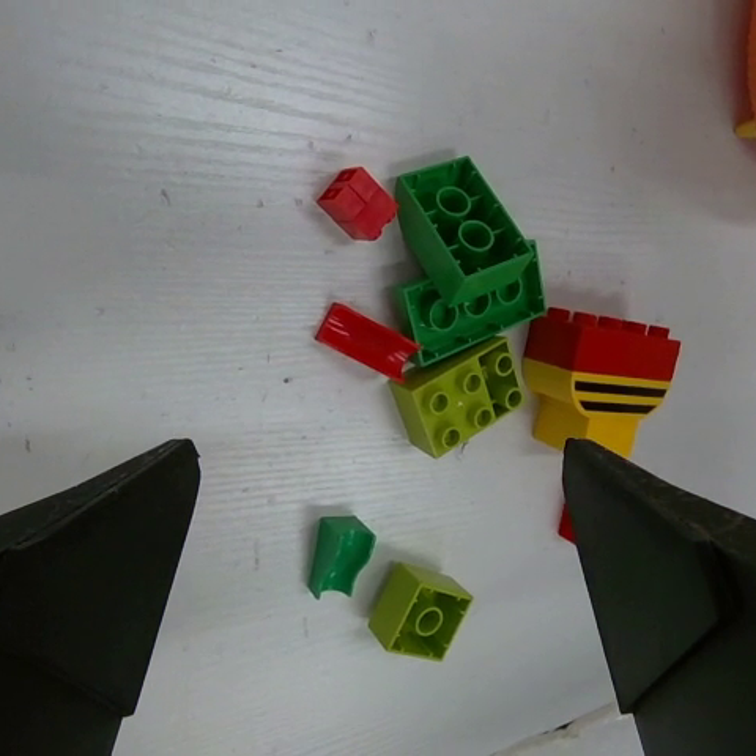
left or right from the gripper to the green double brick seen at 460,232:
right
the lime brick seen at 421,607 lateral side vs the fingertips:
right
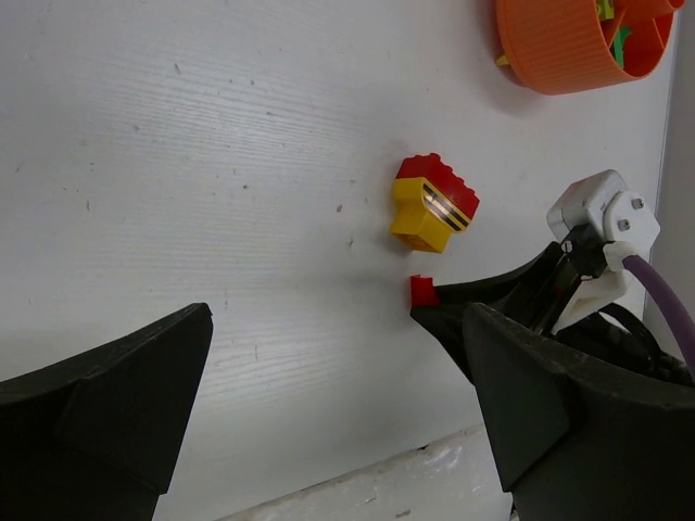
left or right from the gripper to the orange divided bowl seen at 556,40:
right
